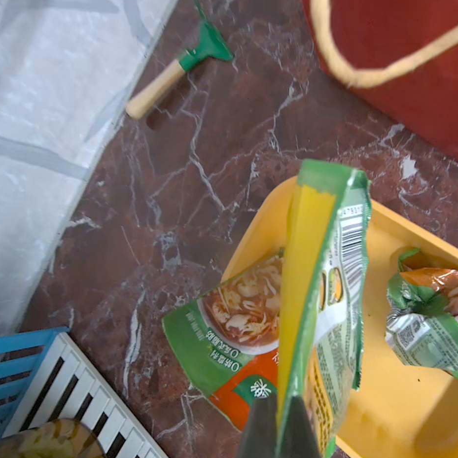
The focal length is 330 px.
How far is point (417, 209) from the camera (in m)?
0.31
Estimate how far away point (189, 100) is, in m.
0.42
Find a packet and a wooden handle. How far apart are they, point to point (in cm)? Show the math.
Packet: at (438, 299), depth ≈ 24.6 cm
Wooden handle: at (142, 101), depth ≈ 41.7 cm
Gap across the image ≈ 35.0 cm
Depth gap = 41.7 − 24.6 = 17.1 cm
Distance = √(gap across the image² + depth gap²) = √(35.0² + 17.1²) = 39.0 cm
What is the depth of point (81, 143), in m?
0.47
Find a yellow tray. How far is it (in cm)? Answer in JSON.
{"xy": [441, 440], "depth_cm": 27.7}
